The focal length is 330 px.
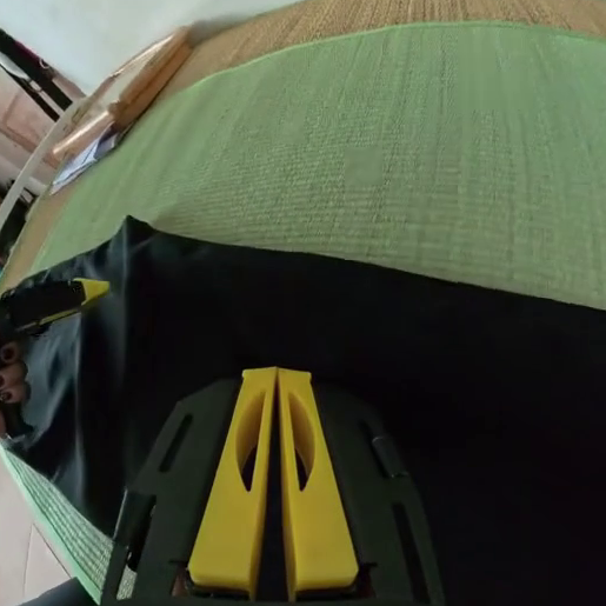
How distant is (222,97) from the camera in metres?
0.629

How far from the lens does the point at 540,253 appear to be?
25.3 cm

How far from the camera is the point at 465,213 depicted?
0.298 metres

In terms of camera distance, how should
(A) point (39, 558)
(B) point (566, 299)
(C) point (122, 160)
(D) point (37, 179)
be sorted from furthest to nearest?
(D) point (37, 179)
(A) point (39, 558)
(C) point (122, 160)
(B) point (566, 299)

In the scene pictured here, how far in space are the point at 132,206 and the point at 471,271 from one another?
57.6cm

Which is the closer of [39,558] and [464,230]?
[464,230]

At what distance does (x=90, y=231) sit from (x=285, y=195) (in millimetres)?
494

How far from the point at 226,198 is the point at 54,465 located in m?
0.453

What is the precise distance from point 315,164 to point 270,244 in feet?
0.412

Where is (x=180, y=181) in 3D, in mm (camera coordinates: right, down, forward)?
(-200, -212, 530)

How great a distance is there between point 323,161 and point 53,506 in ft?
1.935

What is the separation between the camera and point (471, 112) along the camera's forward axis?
0.353 m

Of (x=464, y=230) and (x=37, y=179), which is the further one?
(x=37, y=179)

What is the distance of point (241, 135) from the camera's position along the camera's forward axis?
1.689 feet

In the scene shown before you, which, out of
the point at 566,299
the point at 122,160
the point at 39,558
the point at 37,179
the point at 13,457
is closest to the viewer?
the point at 566,299

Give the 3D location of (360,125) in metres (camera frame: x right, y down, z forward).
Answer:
(0.076, -0.235, 0.411)

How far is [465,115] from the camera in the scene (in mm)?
354

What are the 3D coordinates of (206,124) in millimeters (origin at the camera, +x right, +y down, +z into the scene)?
(-177, -355, 596)

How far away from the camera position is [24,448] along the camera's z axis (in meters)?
0.379

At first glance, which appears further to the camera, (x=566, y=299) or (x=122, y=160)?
(x=122, y=160)

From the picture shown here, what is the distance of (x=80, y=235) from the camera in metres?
0.652

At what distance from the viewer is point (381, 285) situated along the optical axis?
0.283m

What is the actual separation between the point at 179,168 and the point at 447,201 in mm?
454
